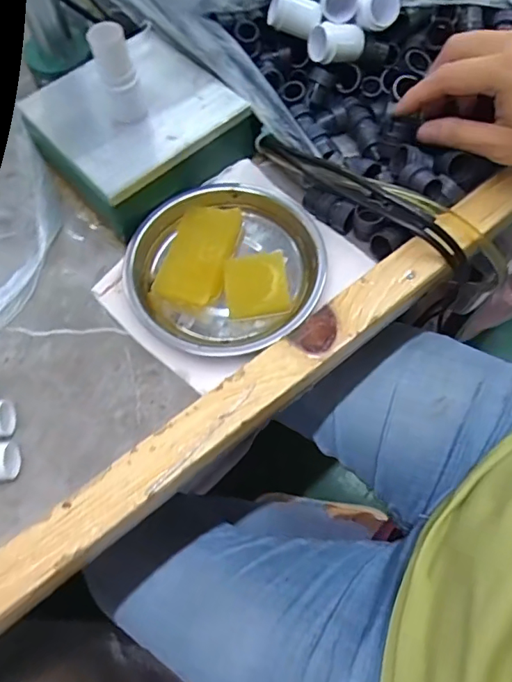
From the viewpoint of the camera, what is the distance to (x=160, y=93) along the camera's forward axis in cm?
36.3

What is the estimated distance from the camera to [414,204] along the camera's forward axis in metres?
0.313

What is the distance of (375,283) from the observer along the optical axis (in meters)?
0.313

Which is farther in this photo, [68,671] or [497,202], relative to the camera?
[68,671]

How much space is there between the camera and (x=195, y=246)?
344mm

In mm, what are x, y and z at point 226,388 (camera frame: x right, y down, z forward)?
(-17, 28, 289)

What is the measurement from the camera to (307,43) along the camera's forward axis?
0.370 metres

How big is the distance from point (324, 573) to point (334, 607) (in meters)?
0.029

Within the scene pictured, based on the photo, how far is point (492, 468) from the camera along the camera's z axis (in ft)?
1.120

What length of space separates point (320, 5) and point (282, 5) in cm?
2.9

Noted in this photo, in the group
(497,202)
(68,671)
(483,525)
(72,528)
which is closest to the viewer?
(72,528)

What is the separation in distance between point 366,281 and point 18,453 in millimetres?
237

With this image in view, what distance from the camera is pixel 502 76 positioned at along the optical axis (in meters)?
0.286

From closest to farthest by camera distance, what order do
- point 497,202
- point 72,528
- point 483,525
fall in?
point 72,528 → point 483,525 → point 497,202

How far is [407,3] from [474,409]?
314 mm

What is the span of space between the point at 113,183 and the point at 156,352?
0.114 metres

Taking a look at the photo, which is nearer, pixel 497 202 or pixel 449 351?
pixel 497 202

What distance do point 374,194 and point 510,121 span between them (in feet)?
0.297

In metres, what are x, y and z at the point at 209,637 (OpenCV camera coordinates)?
(-0.037, 0.233, 0.390)

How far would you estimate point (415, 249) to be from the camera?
1.050ft

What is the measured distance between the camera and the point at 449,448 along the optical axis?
0.391m

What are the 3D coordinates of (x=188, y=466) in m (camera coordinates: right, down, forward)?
(-0.037, 0.069, 0.272)
